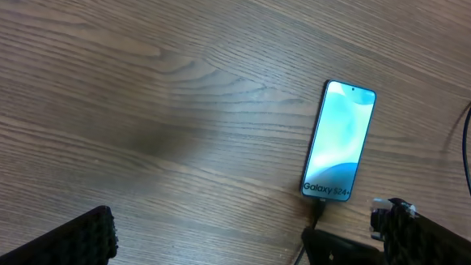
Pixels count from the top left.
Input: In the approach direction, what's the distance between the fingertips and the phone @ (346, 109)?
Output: 25.0 cm
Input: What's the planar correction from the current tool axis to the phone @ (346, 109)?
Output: Right 13.9 cm, then down 5.8 cm
